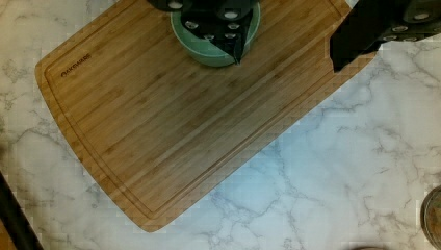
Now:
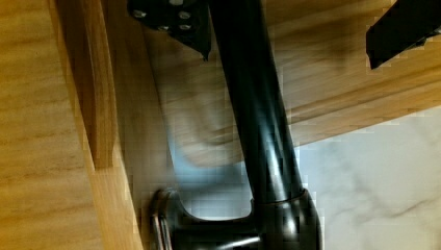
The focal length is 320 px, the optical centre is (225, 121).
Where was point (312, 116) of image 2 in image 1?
[205, 175]
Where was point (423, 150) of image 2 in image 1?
[268, 167]
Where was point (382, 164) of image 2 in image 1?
[251, 182]
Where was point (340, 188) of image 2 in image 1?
[236, 202]
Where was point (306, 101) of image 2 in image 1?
[199, 170]
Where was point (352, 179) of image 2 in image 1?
[240, 196]
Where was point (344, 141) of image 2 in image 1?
[229, 179]
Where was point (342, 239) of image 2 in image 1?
[248, 227]
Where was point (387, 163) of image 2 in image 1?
[253, 181]
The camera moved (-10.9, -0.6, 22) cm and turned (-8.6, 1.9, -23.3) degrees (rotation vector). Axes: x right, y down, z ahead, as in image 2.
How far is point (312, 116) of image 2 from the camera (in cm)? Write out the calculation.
In image 1: (205, 175)
Lens distortion: small
Without the rotation = (205, 175) rotated by (8.6, -1.9, 23.3) degrees = (185, 114)
Parallax in x = 185 - 312 = -127 px
Pixels from centre = 185 - 225 = -40 px
Depth = (focal length * move right - pixels from centre * move ahead) / parallax = (320 * (-10.9) - (-40) * 22) / (-127) = (-3488 - (-880)) / (-127) = -2608 / (-127) = 20.5 cm
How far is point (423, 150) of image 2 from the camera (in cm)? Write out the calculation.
In image 1: (268, 167)
Lens distortion: small
Without the rotation = (268, 167) rotated by (8.6, -1.9, 23.3) degrees = (245, 131)
Parallax in x = 245 - 423 = -178 px
Pixels from centre = 245 - 225 = 20 px
Depth = (focal length * move right - pixels from centre * move ahead) / parallax = (320 * (-10.9) - 20 * 22) / (-178) = (-3488 - 440) / (-178) = -3928 / (-178) = 22.1 cm
